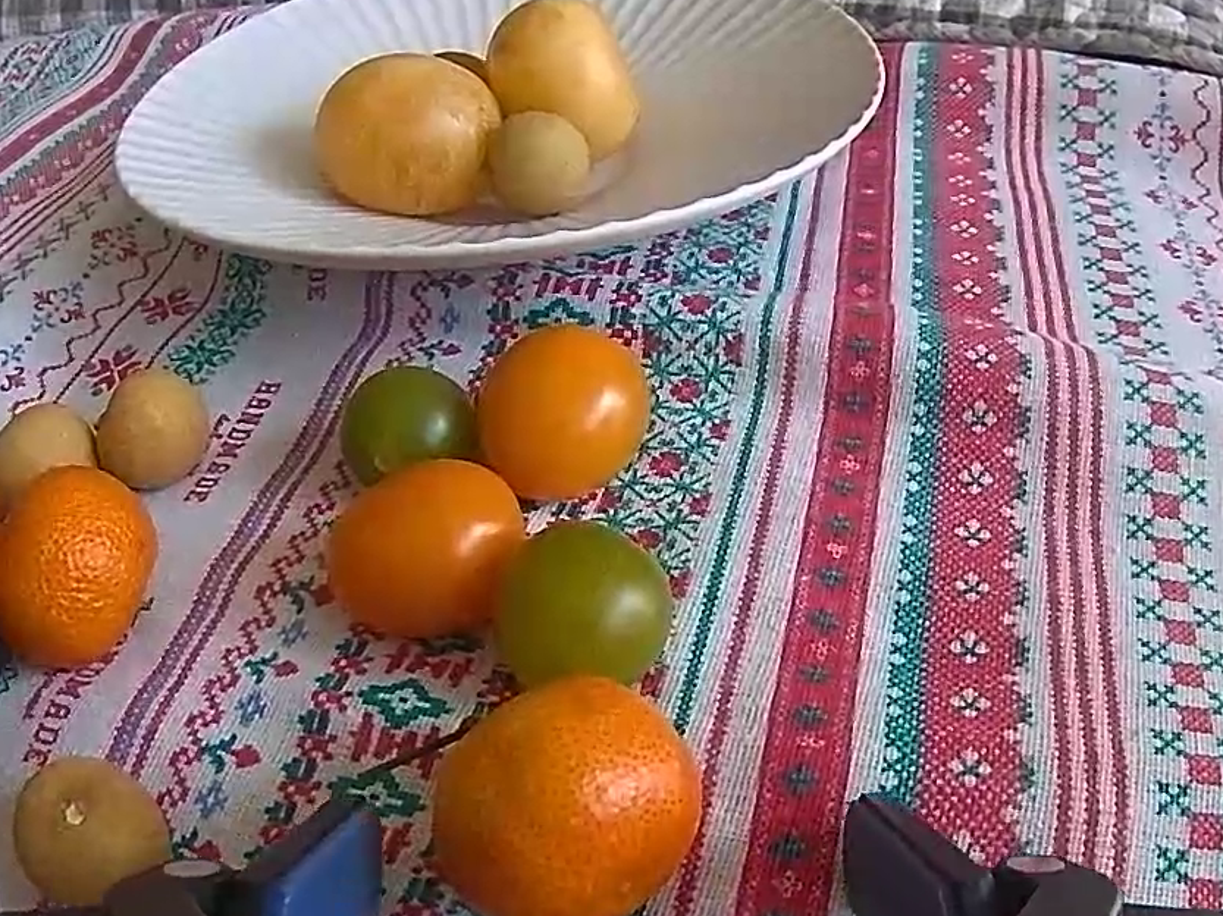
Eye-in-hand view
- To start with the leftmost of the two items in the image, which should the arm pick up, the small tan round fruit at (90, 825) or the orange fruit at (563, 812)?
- the small tan round fruit
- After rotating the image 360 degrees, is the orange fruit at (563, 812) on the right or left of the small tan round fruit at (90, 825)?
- right
